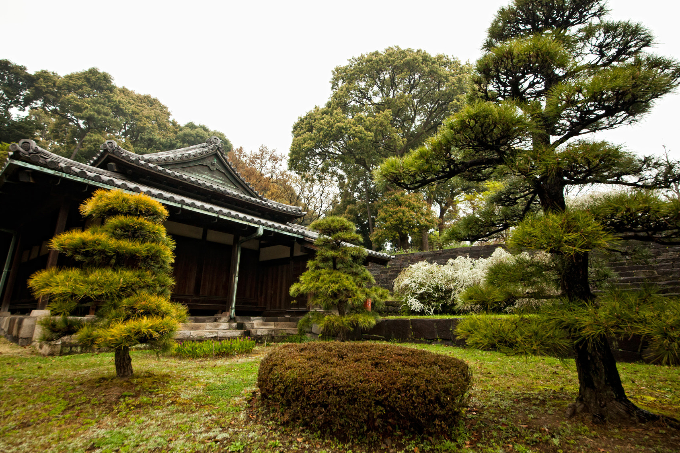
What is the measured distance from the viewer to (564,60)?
10.1 ft

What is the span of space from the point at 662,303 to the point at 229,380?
418cm

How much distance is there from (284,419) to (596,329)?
2.34 m

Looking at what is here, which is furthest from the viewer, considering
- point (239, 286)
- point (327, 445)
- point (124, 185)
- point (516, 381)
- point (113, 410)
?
point (239, 286)

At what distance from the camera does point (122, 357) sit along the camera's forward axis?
12.8 feet

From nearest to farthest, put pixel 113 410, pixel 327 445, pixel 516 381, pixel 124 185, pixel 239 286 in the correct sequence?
pixel 327 445
pixel 113 410
pixel 516 381
pixel 124 185
pixel 239 286

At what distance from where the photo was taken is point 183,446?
233 cm

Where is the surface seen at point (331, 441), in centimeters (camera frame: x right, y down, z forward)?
(-6, 154, 247)

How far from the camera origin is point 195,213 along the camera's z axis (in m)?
7.60

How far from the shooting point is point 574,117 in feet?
9.91

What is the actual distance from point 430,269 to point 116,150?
9199 millimetres

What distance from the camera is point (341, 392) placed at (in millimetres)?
2462

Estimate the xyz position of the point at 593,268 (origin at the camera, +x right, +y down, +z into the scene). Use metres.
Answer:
(2.49, 0.41, 3.33)

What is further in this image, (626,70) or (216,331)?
(216,331)

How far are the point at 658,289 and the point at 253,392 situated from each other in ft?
11.8

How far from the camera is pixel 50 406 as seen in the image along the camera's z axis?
9.77 feet

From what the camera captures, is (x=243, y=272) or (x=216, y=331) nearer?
(x=216, y=331)

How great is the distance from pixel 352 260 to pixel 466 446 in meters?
4.36

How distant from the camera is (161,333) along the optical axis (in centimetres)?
362

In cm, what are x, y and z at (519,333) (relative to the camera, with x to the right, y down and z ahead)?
(133, 79, 252)

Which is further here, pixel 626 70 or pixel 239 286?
pixel 239 286

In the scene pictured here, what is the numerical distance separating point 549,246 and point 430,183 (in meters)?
1.45

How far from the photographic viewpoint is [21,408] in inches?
114
